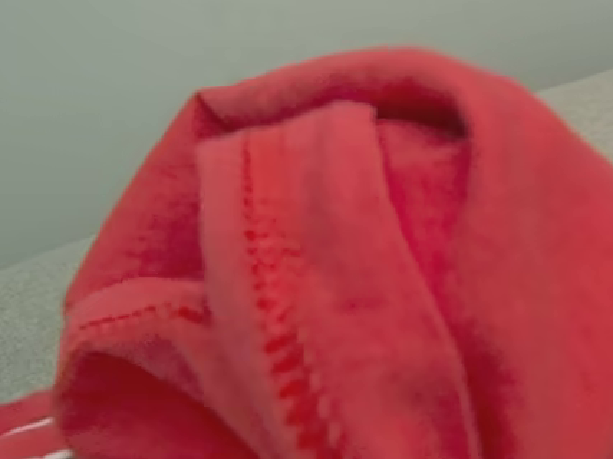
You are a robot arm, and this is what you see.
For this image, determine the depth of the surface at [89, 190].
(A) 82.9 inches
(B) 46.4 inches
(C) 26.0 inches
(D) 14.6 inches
C
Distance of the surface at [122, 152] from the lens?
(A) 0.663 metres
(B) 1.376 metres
A
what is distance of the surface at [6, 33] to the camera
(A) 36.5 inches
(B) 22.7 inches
B
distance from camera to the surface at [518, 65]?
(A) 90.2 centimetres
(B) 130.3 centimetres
A
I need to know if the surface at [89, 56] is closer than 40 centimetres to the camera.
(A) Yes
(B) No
B
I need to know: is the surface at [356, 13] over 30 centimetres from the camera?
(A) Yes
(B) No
A
